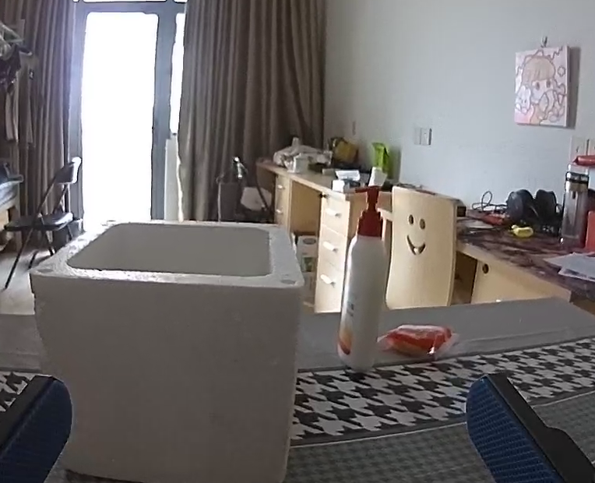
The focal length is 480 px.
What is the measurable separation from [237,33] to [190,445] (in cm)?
387.6

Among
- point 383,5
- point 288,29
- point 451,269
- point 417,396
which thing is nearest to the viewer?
point 417,396

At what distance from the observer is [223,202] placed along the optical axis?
347.0cm

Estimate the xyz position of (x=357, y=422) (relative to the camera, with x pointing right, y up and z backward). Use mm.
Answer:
(56, -166, -417)

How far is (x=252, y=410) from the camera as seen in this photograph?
298 millimetres

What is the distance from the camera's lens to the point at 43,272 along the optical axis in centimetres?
27.0

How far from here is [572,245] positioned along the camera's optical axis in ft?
4.230

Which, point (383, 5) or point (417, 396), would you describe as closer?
point (417, 396)

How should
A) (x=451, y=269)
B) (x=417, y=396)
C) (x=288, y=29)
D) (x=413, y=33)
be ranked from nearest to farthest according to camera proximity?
(x=417, y=396) < (x=451, y=269) < (x=413, y=33) < (x=288, y=29)

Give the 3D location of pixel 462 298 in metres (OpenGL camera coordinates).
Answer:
(0.467, -0.161, -1.292)

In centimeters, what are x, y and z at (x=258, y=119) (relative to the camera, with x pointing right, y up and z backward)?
(-31.4, 101.0, -388.7)

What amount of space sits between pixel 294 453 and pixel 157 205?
381.8cm

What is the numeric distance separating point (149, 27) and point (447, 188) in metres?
2.843

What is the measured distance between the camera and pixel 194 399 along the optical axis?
0.291 metres

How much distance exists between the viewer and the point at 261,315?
28.1 cm

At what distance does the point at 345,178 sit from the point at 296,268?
6.149 ft

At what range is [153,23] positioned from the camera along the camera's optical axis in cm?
362.5

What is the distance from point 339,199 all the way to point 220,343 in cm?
187.0

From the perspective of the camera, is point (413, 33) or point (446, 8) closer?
point (446, 8)

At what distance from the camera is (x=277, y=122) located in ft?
12.907

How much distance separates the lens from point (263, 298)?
27.9 cm

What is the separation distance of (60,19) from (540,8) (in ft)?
11.237

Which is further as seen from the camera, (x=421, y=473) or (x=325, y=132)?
(x=325, y=132)
